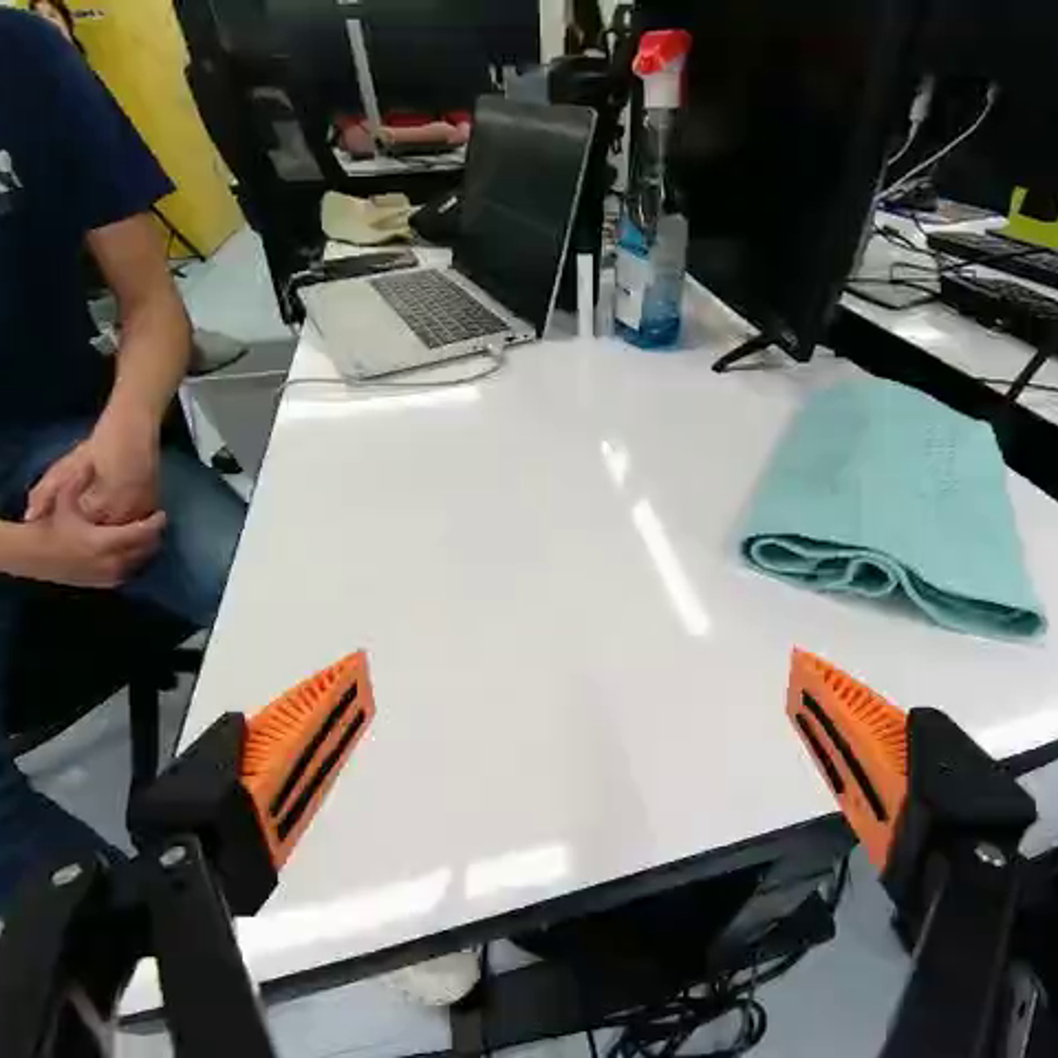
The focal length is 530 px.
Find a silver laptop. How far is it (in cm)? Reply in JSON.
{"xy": [395, 318], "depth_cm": 64.9}
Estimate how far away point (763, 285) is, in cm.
52.1
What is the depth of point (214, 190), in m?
3.184
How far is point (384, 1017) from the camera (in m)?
0.763
